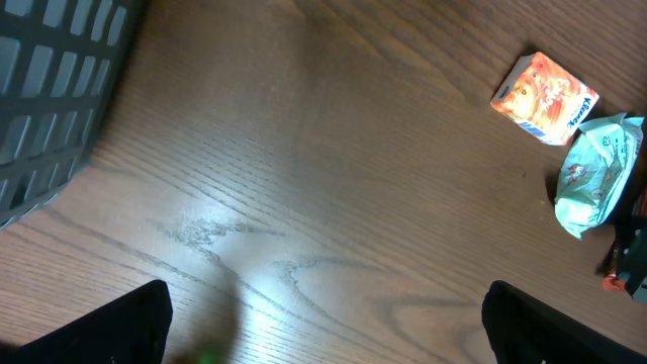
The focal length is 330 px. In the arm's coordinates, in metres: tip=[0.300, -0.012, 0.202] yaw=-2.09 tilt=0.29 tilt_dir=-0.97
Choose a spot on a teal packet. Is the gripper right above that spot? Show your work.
Teal packet: at (603, 155)
Where the gripper would land: (294, 175)
Offset right in the picture ≈ 0.285 m
Offset up in the picture ≈ 0.023 m
Picture right, in the arm's axes = (cos(yaw), sin(yaw)) = (cos(-2.09), sin(-2.09)) = (-0.496, -0.868)
Picture up, in the arm's axes = (-sin(yaw), cos(yaw)) = (0.868, -0.496)
Move = offset right * picture right + offset up * picture up = 0.285 * (-0.496, -0.868) + 0.023 * (0.868, -0.496) = (-0.121, -0.259) m
Target = tip + move = (0.300, -0.012) + (-0.121, -0.259) = (0.179, -0.271) m
Distance to move = sqrt((-0.121)^2 + (-0.259)^2) = 0.286 m
Lined up (within 0.02 m)? 0.286 >= 0.02, so no
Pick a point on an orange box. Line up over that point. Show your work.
Orange box: at (544, 99)
Where the gripper would land: (294, 175)
Offset right in the picture ≈ 0.212 m
Offset up in the picture ≈ 0.070 m
Picture right, in the arm's axes = (cos(yaw), sin(yaw)) = (cos(-2.09), sin(-2.09)) = (-0.496, -0.868)
Picture up, in the arm's axes = (-sin(yaw), cos(yaw)) = (0.868, -0.496)
Move = offset right * picture right + offset up * picture up = 0.212 * (-0.496, -0.868) + 0.070 * (0.868, -0.496) = (-0.044, -0.219) m
Target = tip + move = (0.300, -0.012) + (-0.044, -0.219) = (0.256, -0.231) m
Distance to move = sqrt((-0.044)^2 + (-0.219)^2) = 0.223 m
Lined up to begin with (within 0.02 m)? 0.223 >= 0.02, so no
